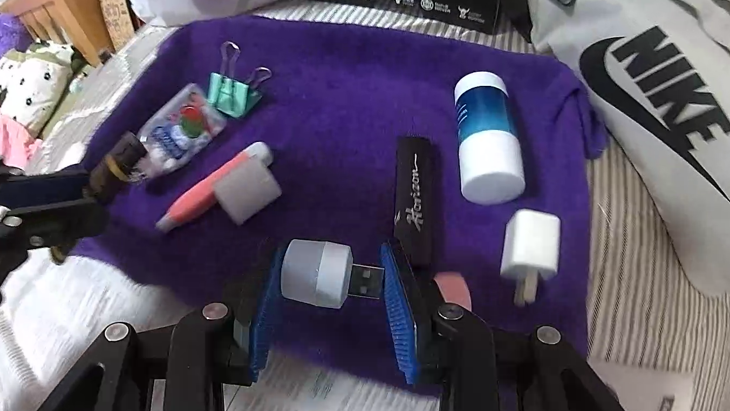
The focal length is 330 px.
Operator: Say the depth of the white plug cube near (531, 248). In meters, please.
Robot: Somewhere near 0.133 meters.
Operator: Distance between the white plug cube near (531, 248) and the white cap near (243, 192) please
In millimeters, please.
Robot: My estimate is 150 millimeters.
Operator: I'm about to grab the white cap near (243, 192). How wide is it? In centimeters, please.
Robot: Best guess: 3.3 centimeters.
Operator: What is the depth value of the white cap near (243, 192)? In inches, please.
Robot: Approximately 6.9 inches.
